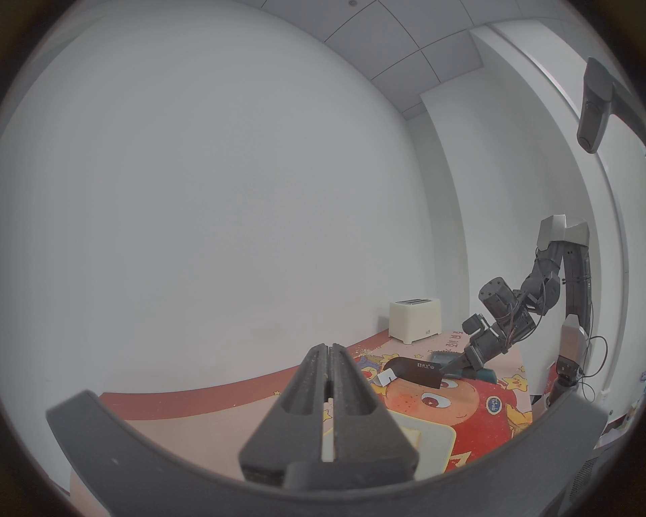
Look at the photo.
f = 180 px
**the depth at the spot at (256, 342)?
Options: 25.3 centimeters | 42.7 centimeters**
42.7 centimeters

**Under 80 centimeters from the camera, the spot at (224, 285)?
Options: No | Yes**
Yes

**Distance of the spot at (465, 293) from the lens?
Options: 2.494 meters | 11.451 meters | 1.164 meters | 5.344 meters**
1.164 meters

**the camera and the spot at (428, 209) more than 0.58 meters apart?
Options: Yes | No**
Yes

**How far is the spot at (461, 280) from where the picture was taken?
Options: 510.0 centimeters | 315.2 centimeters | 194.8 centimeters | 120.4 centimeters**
120.4 centimeters

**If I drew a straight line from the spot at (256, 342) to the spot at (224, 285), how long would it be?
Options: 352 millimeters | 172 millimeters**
172 millimeters

